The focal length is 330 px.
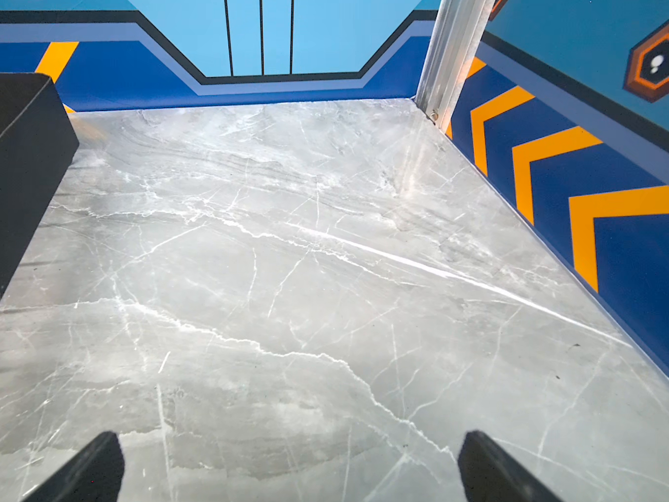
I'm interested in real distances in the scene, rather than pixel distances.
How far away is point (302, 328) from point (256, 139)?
21.0 cm

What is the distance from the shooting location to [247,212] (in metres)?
0.260

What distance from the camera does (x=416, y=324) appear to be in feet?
0.699

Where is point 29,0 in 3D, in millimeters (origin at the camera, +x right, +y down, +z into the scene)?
(-295, -227, 293)

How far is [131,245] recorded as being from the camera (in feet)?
0.728

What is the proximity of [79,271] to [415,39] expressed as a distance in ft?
1.439

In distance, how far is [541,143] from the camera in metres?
0.352

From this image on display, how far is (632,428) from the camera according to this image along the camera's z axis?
7.47 inches

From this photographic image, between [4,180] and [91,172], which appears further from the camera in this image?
[91,172]

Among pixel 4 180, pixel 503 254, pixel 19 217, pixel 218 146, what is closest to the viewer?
pixel 4 180

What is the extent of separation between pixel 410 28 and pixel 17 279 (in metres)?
0.462

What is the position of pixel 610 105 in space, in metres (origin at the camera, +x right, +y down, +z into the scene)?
(0.216, -0.107, 0.293)

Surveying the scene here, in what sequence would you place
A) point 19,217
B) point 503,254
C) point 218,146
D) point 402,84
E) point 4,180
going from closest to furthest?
point 4,180 < point 19,217 < point 503,254 < point 218,146 < point 402,84

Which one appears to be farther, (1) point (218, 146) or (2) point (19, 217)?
(1) point (218, 146)

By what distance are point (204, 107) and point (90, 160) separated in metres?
0.137

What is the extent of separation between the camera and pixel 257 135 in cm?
34.0

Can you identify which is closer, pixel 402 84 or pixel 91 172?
pixel 91 172

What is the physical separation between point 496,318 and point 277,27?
35.8cm

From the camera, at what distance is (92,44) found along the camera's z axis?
1.082ft

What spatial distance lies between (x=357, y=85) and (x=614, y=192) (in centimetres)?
29.5

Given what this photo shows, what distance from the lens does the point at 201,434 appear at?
0.153 meters

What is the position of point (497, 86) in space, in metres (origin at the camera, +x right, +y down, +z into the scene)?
(0.177, -0.170, 0.395)

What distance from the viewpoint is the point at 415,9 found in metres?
0.411
